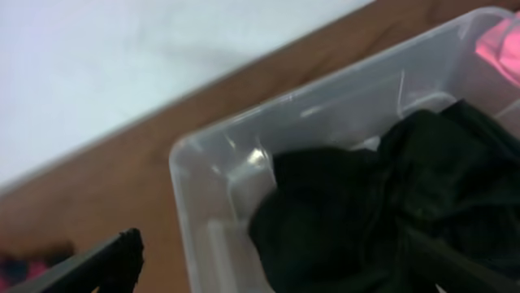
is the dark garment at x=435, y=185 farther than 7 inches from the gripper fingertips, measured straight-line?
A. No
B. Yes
B.

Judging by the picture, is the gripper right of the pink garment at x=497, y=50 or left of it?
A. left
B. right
A.

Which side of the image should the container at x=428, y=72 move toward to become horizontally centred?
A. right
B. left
B.

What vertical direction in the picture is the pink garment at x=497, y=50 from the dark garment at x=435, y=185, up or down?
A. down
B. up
B.

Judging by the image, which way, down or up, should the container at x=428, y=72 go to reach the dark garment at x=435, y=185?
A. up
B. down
B.

